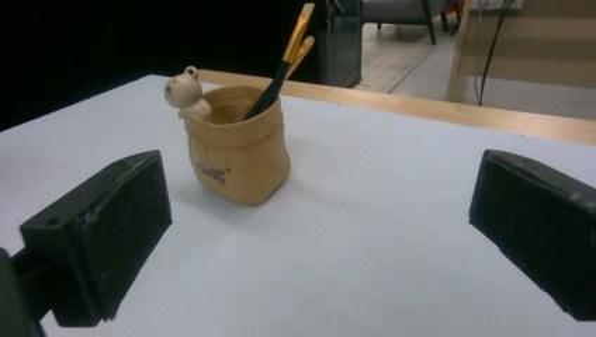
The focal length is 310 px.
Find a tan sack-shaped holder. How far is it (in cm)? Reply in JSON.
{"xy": [236, 146], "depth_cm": 21.8}
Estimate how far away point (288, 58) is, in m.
0.219
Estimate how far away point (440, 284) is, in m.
0.180
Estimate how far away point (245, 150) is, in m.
0.222
